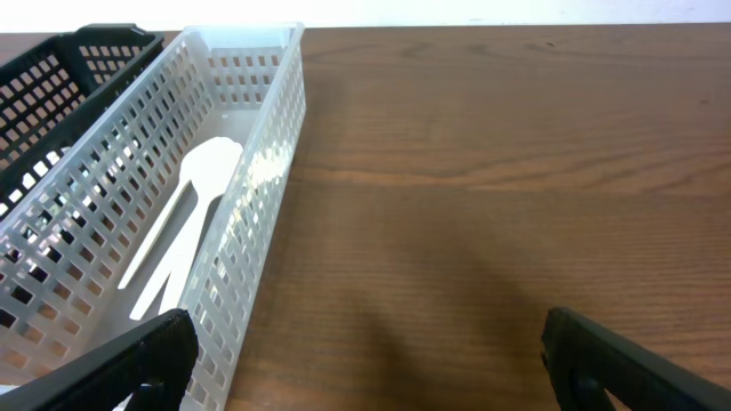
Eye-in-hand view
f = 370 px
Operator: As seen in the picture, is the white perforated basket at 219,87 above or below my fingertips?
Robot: Above
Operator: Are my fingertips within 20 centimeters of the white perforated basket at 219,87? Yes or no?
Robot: No
